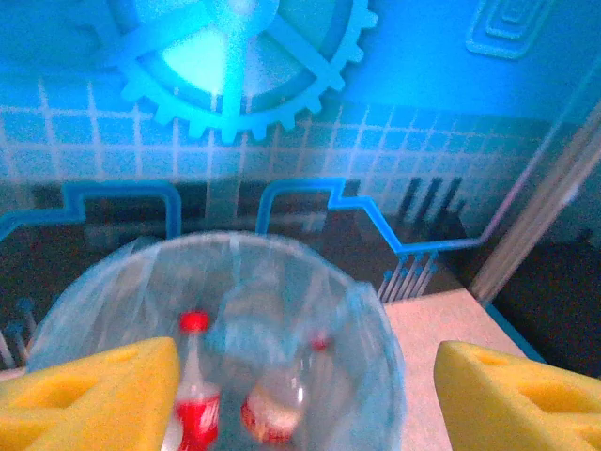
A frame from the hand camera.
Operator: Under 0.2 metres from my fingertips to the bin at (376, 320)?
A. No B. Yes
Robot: A. No
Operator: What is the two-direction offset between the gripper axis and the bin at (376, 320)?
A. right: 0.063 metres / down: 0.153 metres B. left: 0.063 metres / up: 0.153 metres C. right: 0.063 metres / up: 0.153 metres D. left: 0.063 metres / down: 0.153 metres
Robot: A. right: 0.063 metres / down: 0.153 metres
